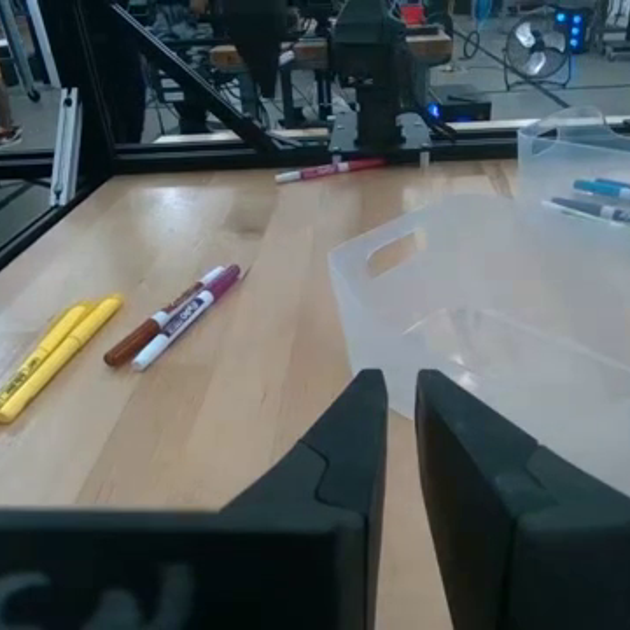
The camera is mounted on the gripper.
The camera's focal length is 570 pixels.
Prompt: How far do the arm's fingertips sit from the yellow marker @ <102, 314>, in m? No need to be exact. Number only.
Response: 0.36

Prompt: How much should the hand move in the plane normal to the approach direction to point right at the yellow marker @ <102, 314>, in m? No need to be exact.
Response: left: 0.19, then down: 0.09

